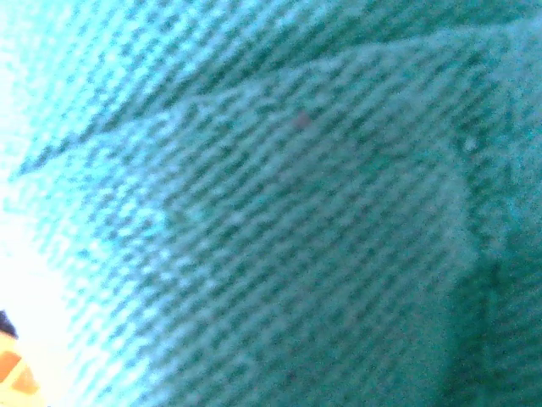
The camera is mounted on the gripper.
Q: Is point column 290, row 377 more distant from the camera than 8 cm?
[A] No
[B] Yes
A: A
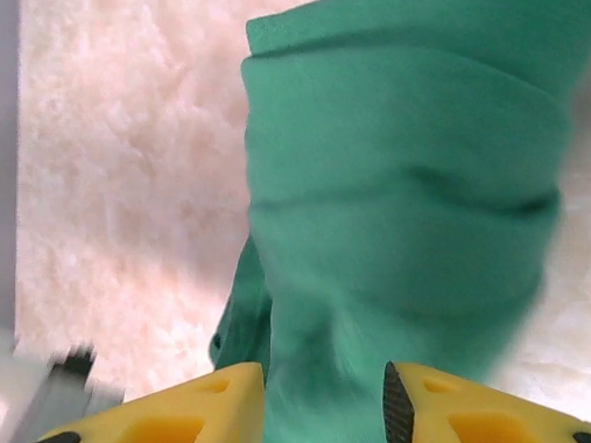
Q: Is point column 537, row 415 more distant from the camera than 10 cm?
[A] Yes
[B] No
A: B
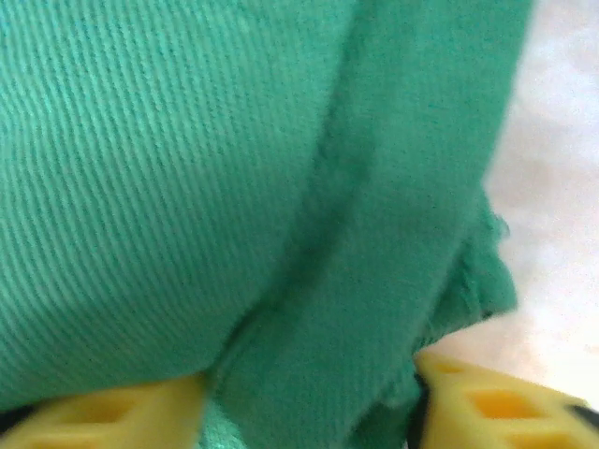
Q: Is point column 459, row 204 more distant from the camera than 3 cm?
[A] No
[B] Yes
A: B
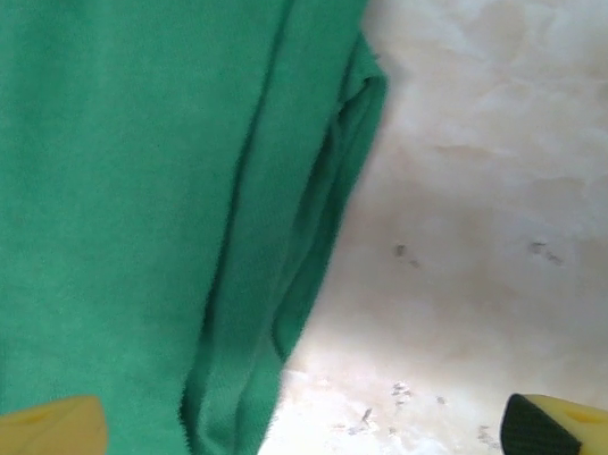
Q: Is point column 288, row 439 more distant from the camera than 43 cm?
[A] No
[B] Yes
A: A
